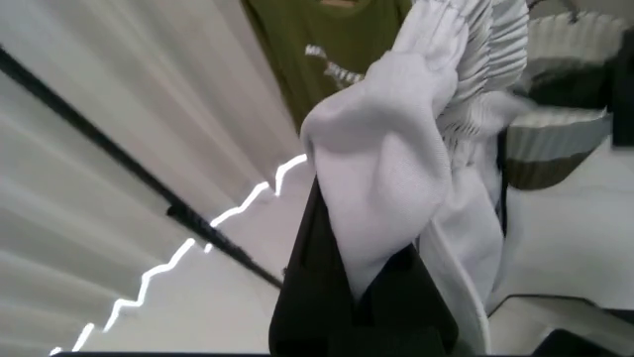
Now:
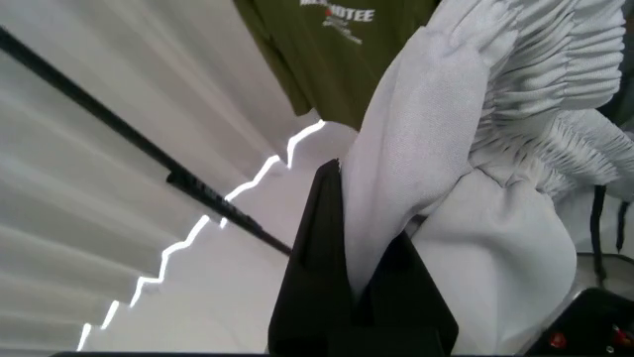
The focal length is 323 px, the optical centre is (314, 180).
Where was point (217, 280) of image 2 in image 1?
[199, 306]
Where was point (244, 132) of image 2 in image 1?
[235, 159]
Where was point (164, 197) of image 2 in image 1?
[151, 220]
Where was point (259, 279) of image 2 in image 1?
[241, 306]
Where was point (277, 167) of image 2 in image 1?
[265, 194]
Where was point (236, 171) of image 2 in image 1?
[225, 197]
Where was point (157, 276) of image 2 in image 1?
[135, 299]
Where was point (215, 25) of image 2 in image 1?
[216, 59]
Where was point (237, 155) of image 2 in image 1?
[227, 181]
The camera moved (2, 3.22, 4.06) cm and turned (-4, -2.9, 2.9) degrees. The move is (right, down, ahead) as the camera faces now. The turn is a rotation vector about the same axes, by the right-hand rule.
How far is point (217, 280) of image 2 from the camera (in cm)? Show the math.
Match in image 1: (199, 306)
Lens distortion: small
Corrected for the turn = (199, 306) rotated by (4, 2.9, -2.9) degrees = (225, 284)
Disparity in x = 225 - 217 = 8 px, too small to triangulate
Estimated depth: about 135.8 cm
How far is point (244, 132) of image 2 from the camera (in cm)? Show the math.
Match in image 1: (235, 159)
Lens distortion: small
Corrected for the turn = (235, 159) rotated by (4, 2.9, -2.9) degrees = (250, 140)
Disparity in y = 140 - 132 = 8 px, too small to triangulate
Estimated depth: about 138.6 cm
